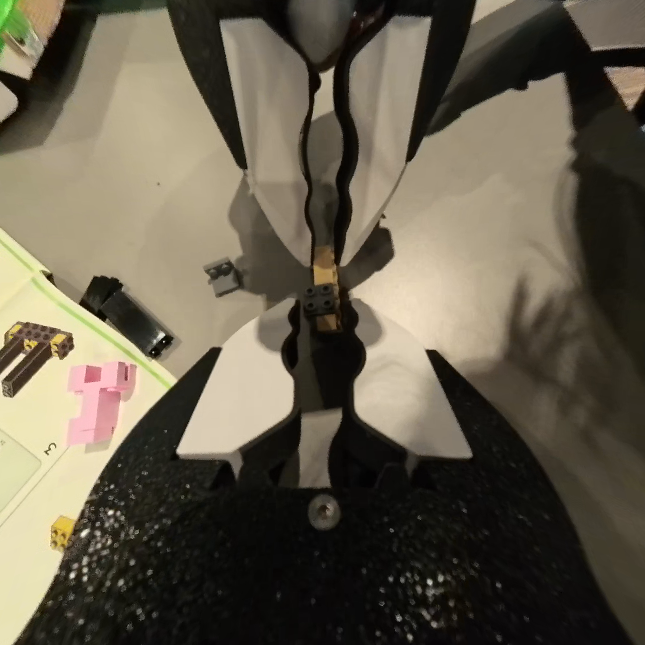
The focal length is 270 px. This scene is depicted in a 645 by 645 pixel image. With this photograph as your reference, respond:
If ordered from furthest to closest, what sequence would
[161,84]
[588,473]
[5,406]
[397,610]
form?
1. [161,84]
2. [5,406]
3. [588,473]
4. [397,610]

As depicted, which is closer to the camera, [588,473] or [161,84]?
[588,473]

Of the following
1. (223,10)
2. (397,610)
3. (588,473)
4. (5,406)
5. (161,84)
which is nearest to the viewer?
(397,610)

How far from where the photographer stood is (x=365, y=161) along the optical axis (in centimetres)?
11.0

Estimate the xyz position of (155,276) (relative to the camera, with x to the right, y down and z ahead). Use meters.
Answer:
(-0.109, -0.030, 0.179)

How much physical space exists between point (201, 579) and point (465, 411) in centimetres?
6.7

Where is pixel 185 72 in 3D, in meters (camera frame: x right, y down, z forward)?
(-0.125, -0.230, 0.249)

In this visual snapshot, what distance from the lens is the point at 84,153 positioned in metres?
0.229

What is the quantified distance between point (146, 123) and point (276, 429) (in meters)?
0.291

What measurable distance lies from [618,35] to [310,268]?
400mm

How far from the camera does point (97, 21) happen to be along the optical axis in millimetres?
300

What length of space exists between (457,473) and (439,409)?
1.7cm

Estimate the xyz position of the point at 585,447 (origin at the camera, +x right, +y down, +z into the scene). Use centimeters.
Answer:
(11.5, 5.4, 12.1)

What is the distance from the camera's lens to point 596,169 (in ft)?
0.542

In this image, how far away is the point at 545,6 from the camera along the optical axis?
0.715ft

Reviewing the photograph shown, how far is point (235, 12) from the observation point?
82mm

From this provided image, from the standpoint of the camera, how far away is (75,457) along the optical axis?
145mm

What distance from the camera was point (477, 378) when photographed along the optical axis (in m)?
0.136

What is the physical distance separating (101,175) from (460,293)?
28.0 cm

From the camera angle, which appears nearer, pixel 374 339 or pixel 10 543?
pixel 374 339

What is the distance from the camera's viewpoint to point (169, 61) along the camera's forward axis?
0.259 m

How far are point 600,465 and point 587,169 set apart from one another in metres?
0.166

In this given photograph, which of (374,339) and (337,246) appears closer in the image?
(374,339)
